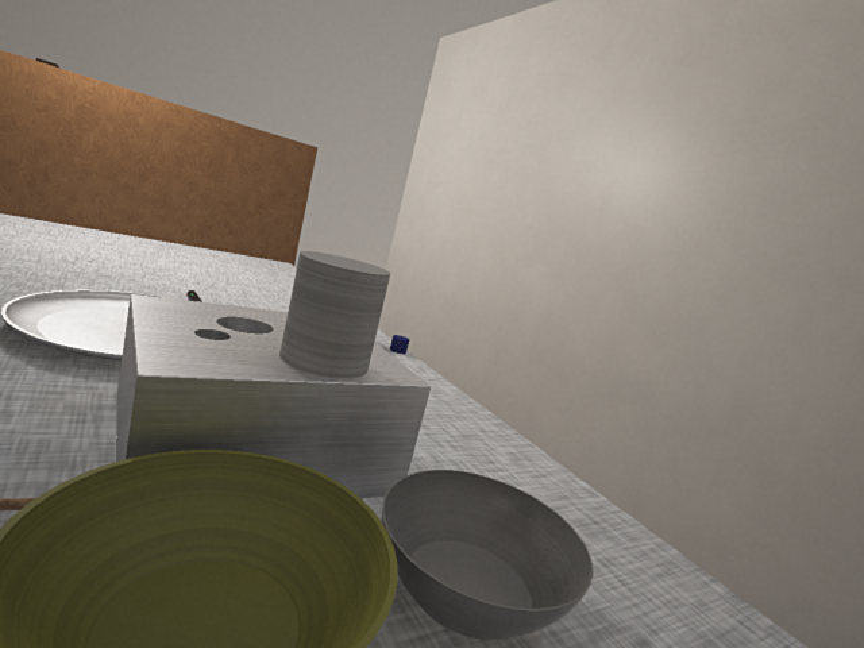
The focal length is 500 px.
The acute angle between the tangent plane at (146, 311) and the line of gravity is 90 deg.
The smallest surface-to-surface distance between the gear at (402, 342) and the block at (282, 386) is 8.4 in.
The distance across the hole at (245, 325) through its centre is 1.5 in.
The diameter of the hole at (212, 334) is 0.8 in.
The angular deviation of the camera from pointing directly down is 79 deg.
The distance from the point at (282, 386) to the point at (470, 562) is 5.5 in.
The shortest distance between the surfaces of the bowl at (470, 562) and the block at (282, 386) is 1.2 in.
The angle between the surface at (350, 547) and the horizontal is 55 deg.
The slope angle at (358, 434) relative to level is 90 deg.
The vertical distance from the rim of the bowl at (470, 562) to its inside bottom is 1.3 in.
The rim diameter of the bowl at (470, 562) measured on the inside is 4.1 in.
